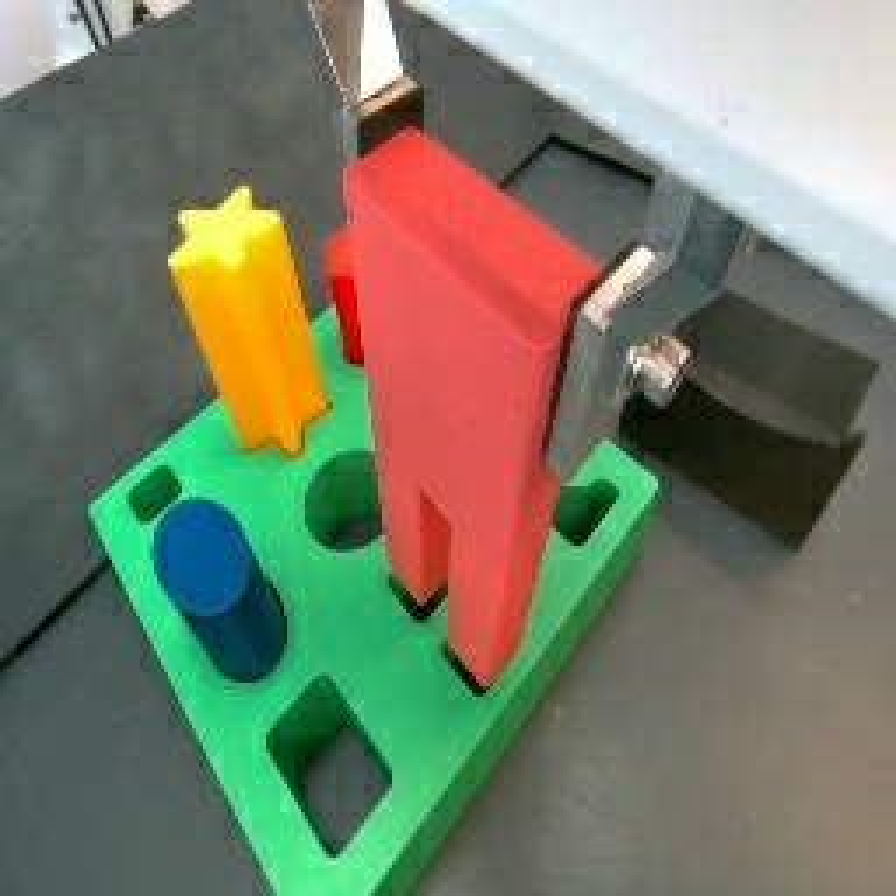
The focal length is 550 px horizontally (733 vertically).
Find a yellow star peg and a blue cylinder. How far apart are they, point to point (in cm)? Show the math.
Yellow star peg: at (236, 271), depth ≈ 24.8 cm
Blue cylinder: at (204, 558), depth ≈ 23.0 cm
Offset in the image plane ≈ 9.5 cm
Depth offset = 24.8 - 23.0 = 1.8 cm
Distance = √(offset in the image plane² + depth offset²) = √(9.5² + 1.8²) = 9.7 cm
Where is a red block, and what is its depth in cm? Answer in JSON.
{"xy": [463, 295], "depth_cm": 12.4}
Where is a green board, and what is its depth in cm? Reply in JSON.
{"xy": [355, 659], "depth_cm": 25.7}
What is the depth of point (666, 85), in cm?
6.7
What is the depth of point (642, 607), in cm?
31.1
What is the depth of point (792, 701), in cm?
27.9
